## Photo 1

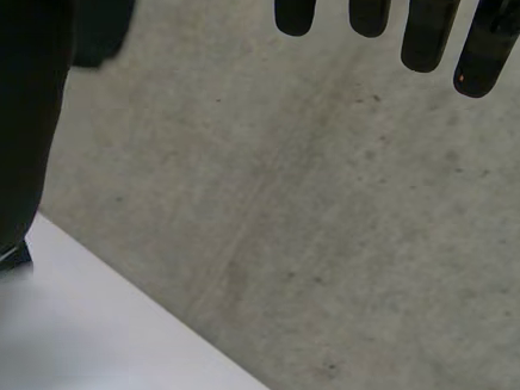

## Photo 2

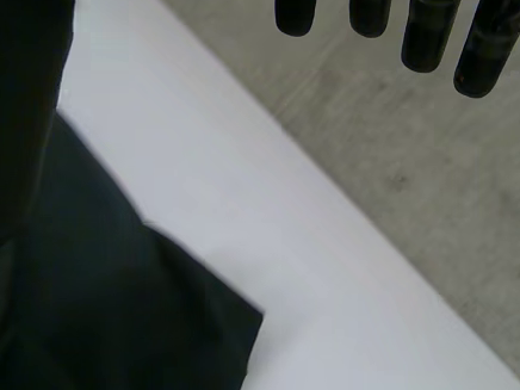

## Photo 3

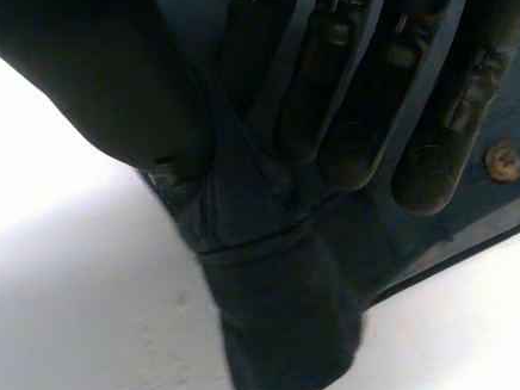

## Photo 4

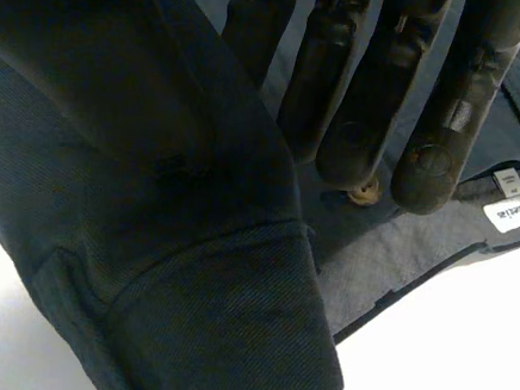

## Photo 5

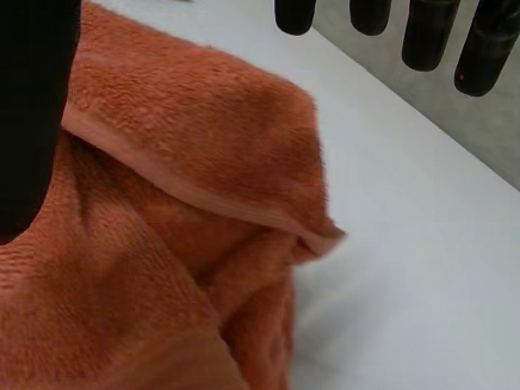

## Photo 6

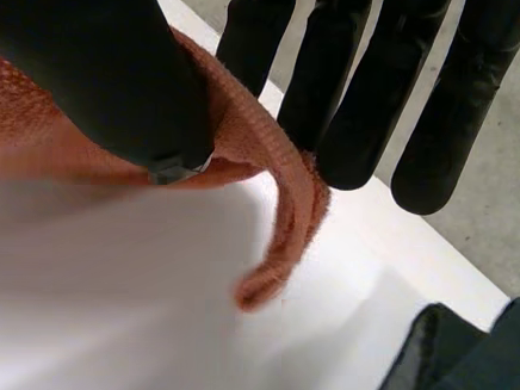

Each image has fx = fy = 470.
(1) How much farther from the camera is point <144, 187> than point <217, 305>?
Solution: 1.7 in
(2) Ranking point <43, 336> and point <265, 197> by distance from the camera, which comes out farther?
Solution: point <265, 197>
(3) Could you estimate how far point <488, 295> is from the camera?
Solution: 19.5 in
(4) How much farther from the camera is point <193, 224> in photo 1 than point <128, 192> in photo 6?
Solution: 17.1 in
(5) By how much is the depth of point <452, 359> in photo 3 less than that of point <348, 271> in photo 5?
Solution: 5.1 in
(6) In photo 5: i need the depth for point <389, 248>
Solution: 14.0 in
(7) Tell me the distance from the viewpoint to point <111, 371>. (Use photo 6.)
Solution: 7.7 in
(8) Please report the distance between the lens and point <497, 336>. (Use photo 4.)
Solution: 8.3 in
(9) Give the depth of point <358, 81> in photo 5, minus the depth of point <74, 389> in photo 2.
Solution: 16.4 in
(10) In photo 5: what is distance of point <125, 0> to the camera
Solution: 19.3 in
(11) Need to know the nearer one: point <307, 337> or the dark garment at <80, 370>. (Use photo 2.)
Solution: the dark garment at <80, 370>
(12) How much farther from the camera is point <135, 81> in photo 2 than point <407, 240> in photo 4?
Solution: 12.3 in
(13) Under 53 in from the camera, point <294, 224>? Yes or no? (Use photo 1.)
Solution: yes
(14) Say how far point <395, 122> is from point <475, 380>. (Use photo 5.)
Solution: 14.4 in
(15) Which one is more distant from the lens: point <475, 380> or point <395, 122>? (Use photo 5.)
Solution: point <395, 122>
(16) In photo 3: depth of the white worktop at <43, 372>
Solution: 5.8 in
